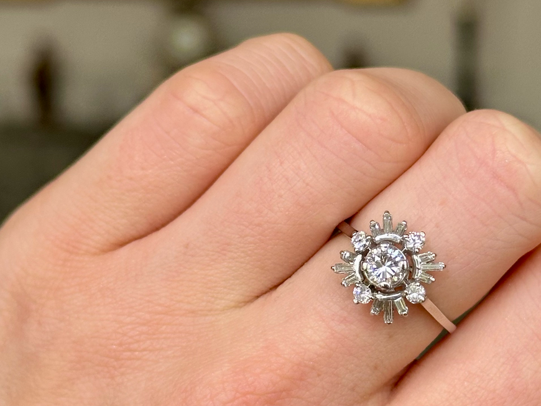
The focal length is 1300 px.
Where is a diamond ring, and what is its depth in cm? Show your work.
Location: (390, 269)
Endpoints: (341, 224), (454, 329)
Apparent size = sqrt((454 - 341)**2 + (329 - 224)**2) = 154 px
Real size ~ 1.8 cm
Distance = focal length * real size / apparent size = 1300 * 1.8 / 154 = 15.2 cm
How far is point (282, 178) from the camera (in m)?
0.153
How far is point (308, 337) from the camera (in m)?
0.155
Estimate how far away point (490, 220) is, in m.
0.150
